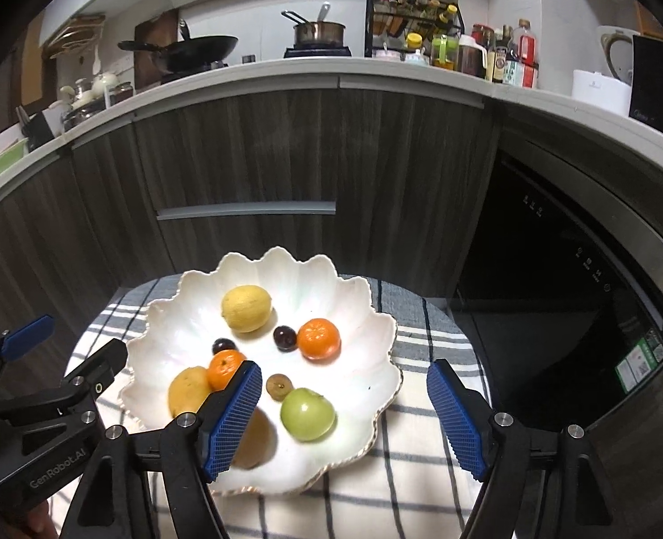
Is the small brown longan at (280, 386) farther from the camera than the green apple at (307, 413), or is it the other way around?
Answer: The small brown longan.
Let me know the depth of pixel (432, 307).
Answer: 37 centimetres.
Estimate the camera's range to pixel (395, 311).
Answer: 36 centimetres.
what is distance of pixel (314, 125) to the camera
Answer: 61 centimetres.
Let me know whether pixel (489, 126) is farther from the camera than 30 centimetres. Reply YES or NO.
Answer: YES.
